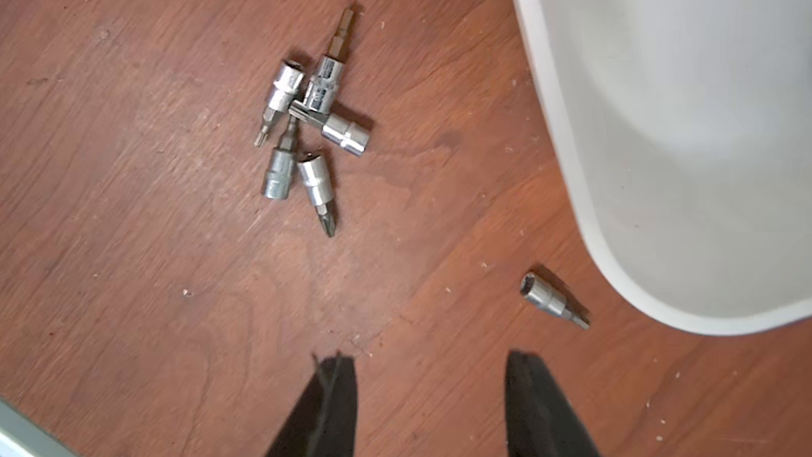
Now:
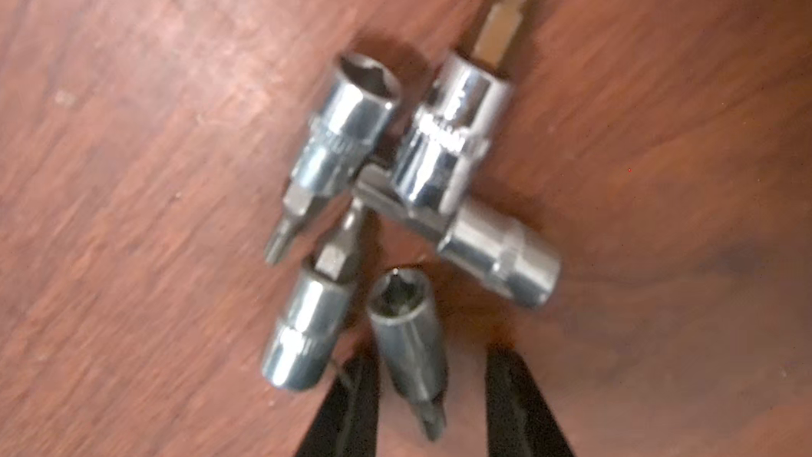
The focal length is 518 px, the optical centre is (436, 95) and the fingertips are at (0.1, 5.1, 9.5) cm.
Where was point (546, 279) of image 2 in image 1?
[363, 144]
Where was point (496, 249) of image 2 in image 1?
[344, 135]
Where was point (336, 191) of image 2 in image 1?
[284, 110]
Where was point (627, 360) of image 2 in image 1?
[414, 193]
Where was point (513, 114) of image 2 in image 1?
[348, 78]
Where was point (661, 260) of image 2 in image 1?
[419, 141]
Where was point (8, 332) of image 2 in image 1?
[136, 199]
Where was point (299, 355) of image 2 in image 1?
[277, 184]
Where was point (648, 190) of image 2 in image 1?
[408, 109]
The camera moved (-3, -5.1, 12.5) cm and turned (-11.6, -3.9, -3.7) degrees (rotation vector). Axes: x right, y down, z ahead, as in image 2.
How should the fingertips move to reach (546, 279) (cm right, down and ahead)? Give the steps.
Same point in image 1: (363, 144)
Lens distortion: small
Corrected for the turn = (363, 144) rotated by (11.6, 3.9, 3.7) degrees = (399, 35)
Shift in y = 35 − 279 = -244 px
Pixels from centre = 35 − 95 = -60 px
Depth = (focal length × move down − pixels from centre × move ahead) / shift = (518 × (-5.1) − (-60) × 12.5) / (-244) = (-2641.8 − (-750)) / (-244) = -1891.8 / (-244) = 7.8 cm
Right of the camera ≈ 1.6 cm
Down from the camera ≈ 2.6 cm
Offset = (right, down, depth) − fingertips = (1.6, 2.6, 7.8) − (0.1, 5.1, 9.5) = (1.5, -2.5, -1.7) cm
Between the fingers? no
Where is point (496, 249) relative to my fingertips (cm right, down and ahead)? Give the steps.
Same point in image 1: (344, 135)
Lens distortion: small
Corrected for the turn = (344, 135) rotated by (11.6, 3.9, 3.7) degrees = (381, 25)
Shift in y = 25 − 249 = -224 px
Pixels from centre = 25 − 95 = -70 px
Depth = (focal length × move down − pixels from centre × move ahead) / shift = (518 × (-5.1) − (-70) × 12.5) / (-224) = (-2641.8 − (-875)) / (-224) = -1766.8 / (-224) = 7.9 cm
Right of the camera = (x − centre x) × depth / focal length = (496 − 436) × 7.9 / 518 = 0.9 cm
Down from the camera = (y − centre y) × depth / focal length = (249 − 95) × 7.9 / 518 = 2.3 cm
Offset = (right, down, depth) − fingertips = (0.9, 2.3, 7.9) − (0.1, 5.1, 9.5) = (0.8, -2.8, -1.6) cm
Between the fingers? no
